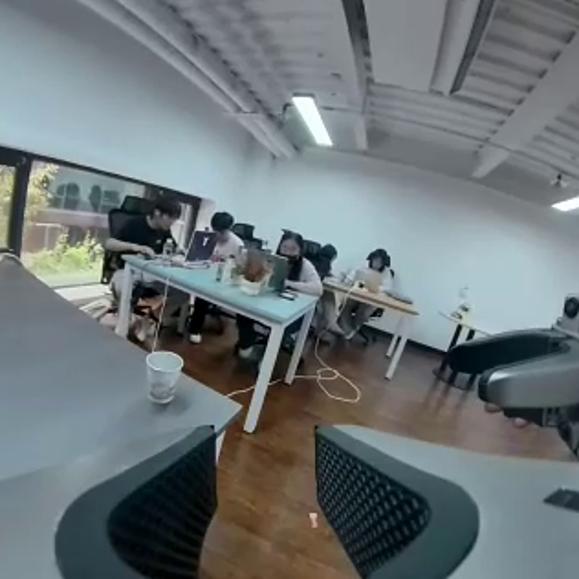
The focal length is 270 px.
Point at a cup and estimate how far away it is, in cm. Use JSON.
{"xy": [163, 376], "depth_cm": 51.3}
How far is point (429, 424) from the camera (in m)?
2.05
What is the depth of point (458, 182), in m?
3.83
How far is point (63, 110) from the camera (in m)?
1.72
